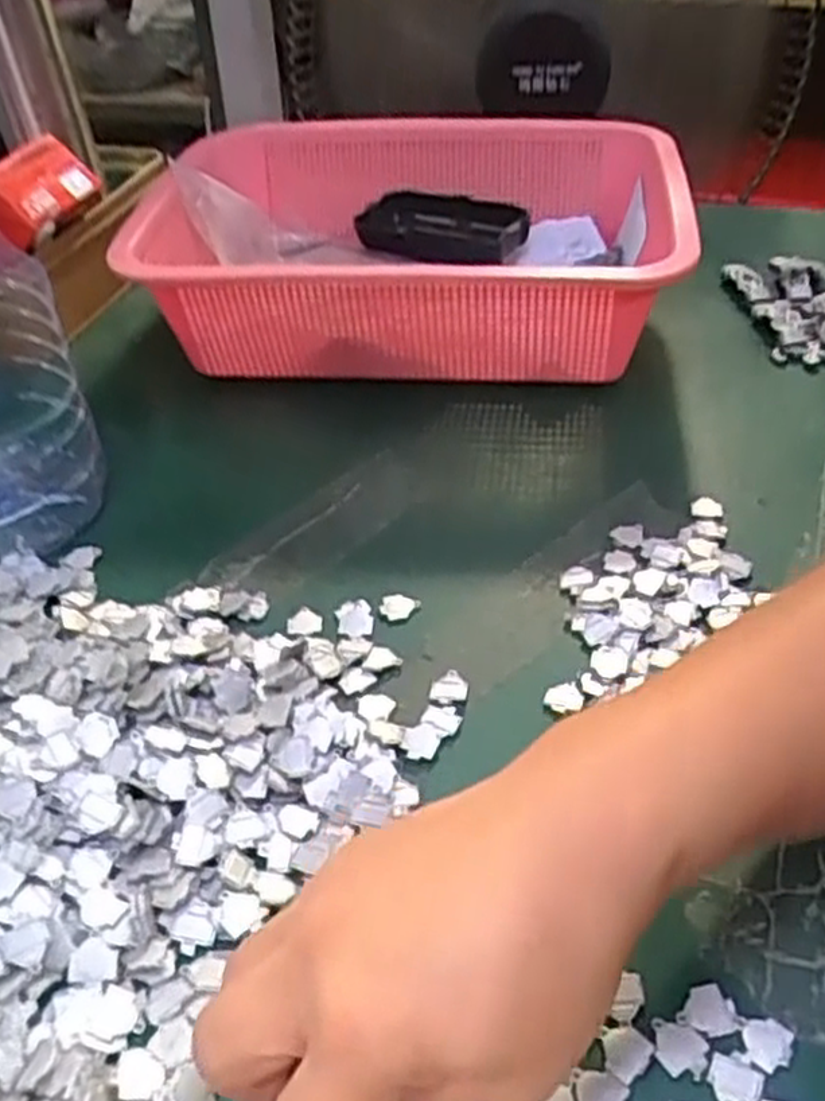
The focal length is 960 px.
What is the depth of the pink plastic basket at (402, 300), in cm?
56.3
